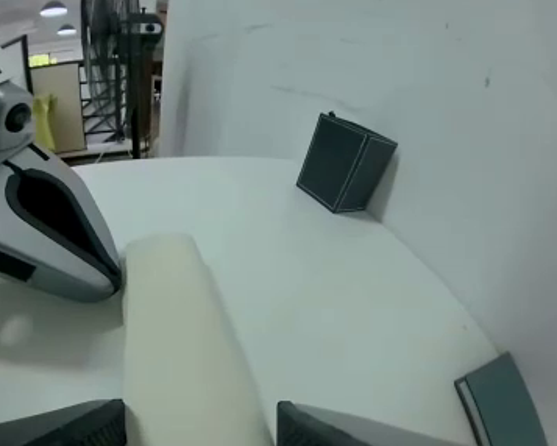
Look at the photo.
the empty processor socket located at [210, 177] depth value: not in frame
the surface at [138, 284]–the case located at [186, 368] distance: 2.6 inches
the tape measure located at [287, 247] distance from viewpoint: not found
